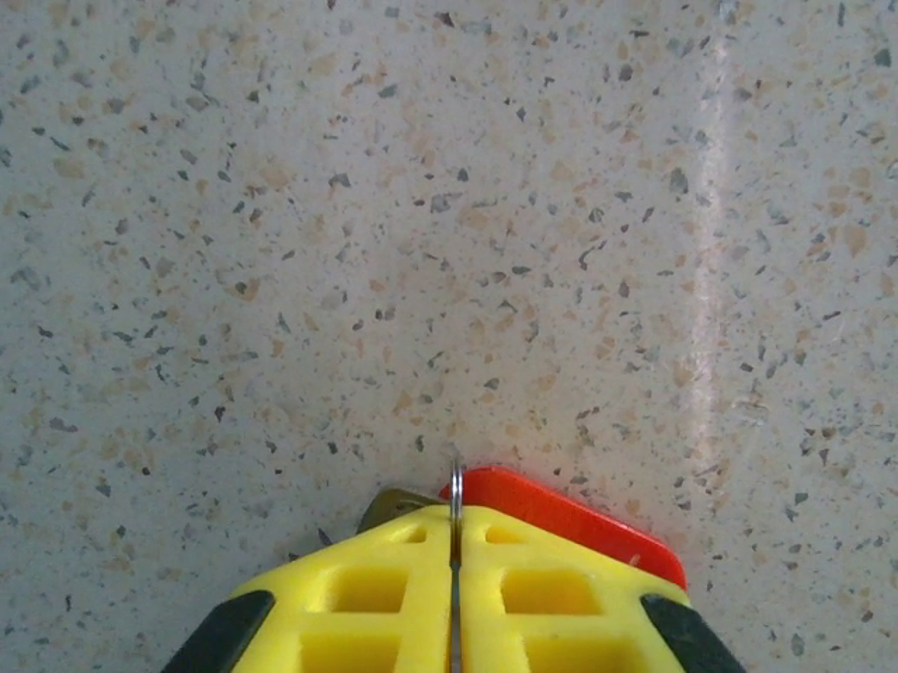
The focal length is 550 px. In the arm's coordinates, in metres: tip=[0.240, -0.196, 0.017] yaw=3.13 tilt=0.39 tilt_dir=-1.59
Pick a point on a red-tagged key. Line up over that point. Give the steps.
Red-tagged key: at (561, 516)
Where the gripper would land: (456, 516)
Gap right in the picture ≈ 0.019 m
Gap up in the picture ≈ 0.001 m
Picture right, in the arm's axes = (cos(yaw), sin(yaw)) = (cos(3.13), sin(3.13)) = (-1.000, 0.012)
Picture up, in the arm's axes = (-sin(yaw), cos(yaw)) = (-0.012, -1.000)
Move = gap right × picture right + gap up × picture up = 0.019 × (-1.000, 0.012) + 0.001 × (-0.012, -1.000) = (-0.019, -0.001) m
Target = tip + move = (0.240, -0.196) + (-0.019, -0.001) = (0.221, -0.197) m
Distance to move = √((-0.019)² + (-0.001)²) = 0.019 m
Lined up to begin with (within 0.02 m)? 0.019 < 0.02, so yes
